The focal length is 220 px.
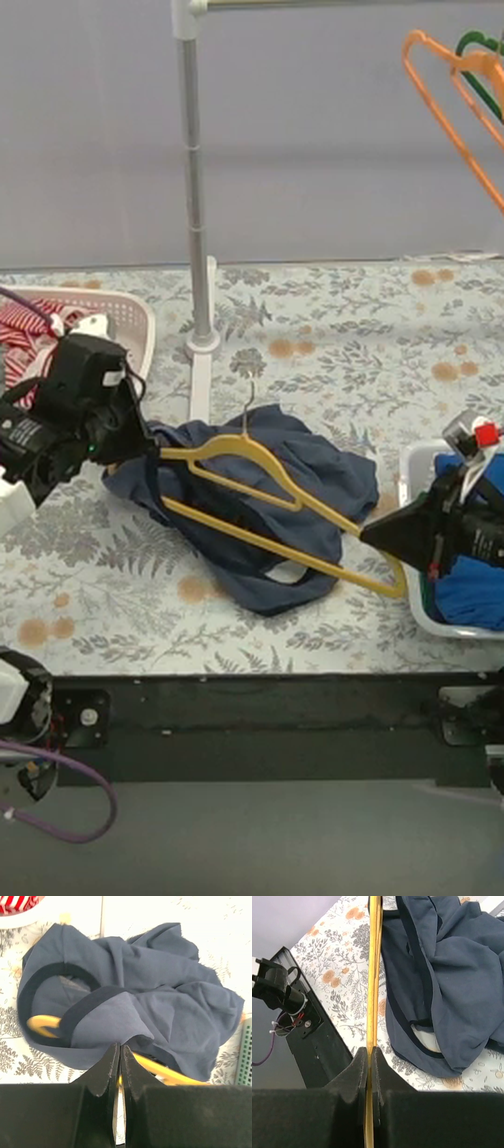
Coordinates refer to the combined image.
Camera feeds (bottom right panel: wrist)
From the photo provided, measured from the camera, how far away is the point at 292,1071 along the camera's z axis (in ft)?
1.626

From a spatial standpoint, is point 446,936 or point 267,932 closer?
point 446,936

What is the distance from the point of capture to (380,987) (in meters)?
0.471

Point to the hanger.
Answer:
(373, 971)

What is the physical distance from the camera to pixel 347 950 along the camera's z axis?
0.579 metres

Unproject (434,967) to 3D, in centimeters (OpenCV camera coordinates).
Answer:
(9.1, -8.9, 35.6)

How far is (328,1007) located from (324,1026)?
0.163ft

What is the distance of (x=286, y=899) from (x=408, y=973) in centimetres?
52.4

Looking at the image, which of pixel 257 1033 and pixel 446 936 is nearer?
pixel 446 936

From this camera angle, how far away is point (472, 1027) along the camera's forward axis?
281mm

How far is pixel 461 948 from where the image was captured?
1.074 feet

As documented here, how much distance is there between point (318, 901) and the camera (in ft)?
2.330

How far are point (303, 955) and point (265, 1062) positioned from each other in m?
0.343

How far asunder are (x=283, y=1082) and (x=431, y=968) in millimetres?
406

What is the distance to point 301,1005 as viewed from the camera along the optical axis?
544 mm

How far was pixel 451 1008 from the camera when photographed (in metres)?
0.313

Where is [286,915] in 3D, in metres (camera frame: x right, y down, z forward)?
(-0.294, -0.342, 0.691)

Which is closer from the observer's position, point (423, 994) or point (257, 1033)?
point (423, 994)
